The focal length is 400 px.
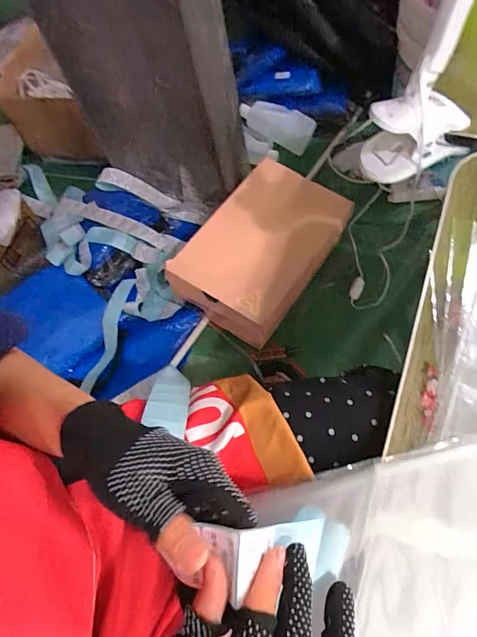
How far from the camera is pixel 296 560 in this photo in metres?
0.216

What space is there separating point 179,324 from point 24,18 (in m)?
1.282

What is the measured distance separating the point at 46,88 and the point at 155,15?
0.643 metres

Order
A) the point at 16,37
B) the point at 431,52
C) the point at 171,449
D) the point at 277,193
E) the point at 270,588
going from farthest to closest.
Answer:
the point at 16,37 → the point at 277,193 → the point at 431,52 → the point at 171,449 → the point at 270,588

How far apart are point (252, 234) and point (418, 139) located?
47.2 cm

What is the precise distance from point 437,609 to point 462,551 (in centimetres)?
5.1

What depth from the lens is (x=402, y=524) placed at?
1.018 feet

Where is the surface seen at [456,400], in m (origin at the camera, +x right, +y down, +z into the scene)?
(0.207, 0.081, 0.348)

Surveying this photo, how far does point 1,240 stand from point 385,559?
1118 millimetres

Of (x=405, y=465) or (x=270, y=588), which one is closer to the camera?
(x=270, y=588)

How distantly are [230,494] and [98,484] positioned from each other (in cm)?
9.5

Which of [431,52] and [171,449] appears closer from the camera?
[171,449]

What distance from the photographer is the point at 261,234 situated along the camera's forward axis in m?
0.953

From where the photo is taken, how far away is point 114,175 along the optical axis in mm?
1123

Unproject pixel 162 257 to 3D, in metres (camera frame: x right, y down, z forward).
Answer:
(-0.180, -0.134, 1.111)

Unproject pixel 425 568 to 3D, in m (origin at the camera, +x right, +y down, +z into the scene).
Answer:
(0.158, 0.213, 0.294)

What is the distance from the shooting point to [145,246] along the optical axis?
1.015 m

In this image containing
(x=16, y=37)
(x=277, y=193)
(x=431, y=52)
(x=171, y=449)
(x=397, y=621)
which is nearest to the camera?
(x=171, y=449)

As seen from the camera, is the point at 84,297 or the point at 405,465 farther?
the point at 84,297

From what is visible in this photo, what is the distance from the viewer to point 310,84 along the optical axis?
126.7 cm

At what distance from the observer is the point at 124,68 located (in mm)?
983

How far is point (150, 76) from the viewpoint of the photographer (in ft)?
3.163

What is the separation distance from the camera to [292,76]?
127.6 centimetres
